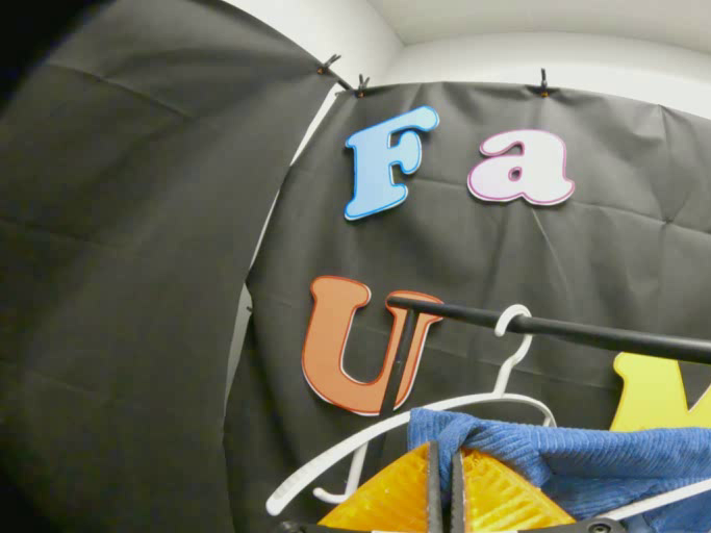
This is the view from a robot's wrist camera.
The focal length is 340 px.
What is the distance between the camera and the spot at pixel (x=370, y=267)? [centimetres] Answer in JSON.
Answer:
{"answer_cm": 66.6}
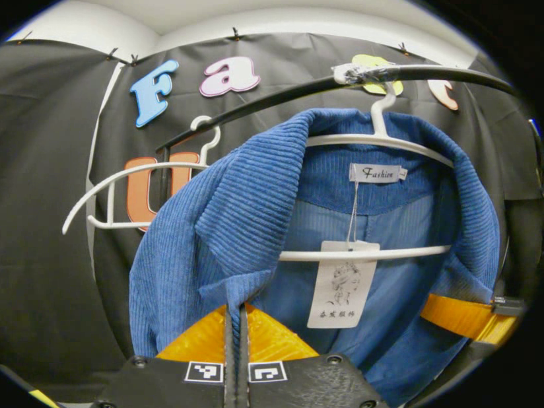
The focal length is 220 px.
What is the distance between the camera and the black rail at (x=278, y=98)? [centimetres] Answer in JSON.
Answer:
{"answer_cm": 19.3}
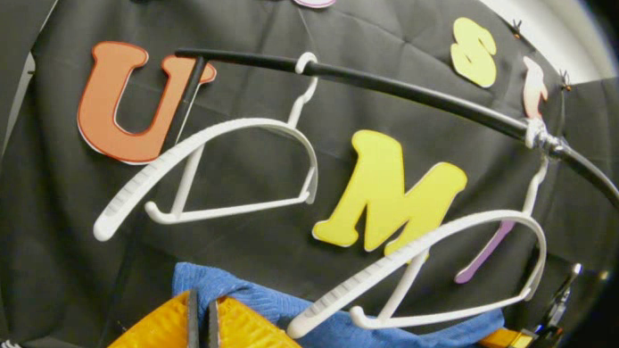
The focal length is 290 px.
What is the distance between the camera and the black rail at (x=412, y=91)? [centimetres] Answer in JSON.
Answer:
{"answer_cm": 21.8}
